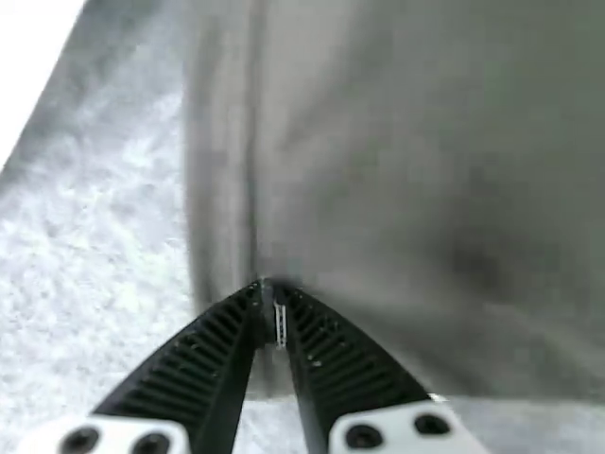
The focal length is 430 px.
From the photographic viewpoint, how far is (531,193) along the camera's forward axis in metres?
0.125

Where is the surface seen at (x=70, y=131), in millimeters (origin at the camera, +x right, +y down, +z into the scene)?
(-64, -26, 126)

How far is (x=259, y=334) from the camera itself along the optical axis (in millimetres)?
120

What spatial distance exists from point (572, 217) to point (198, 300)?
119 millimetres

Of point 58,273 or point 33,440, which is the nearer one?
point 33,440

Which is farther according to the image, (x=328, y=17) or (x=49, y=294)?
(x=49, y=294)

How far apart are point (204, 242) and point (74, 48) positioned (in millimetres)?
66

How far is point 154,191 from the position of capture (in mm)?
132

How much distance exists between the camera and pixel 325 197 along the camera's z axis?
128 mm

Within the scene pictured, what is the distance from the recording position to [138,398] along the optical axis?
83mm

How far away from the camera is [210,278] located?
5.58 inches

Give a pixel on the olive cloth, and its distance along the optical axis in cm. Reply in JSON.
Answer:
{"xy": [425, 142], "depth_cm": 12.6}

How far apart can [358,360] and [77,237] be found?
9.7cm

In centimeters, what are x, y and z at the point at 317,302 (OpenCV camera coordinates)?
(0.7, 2.2, 11.6)

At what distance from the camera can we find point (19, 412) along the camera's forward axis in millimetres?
163

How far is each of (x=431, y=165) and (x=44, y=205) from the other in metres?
0.118

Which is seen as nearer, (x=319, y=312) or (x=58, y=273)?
(x=319, y=312)

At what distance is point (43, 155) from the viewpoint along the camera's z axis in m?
0.129
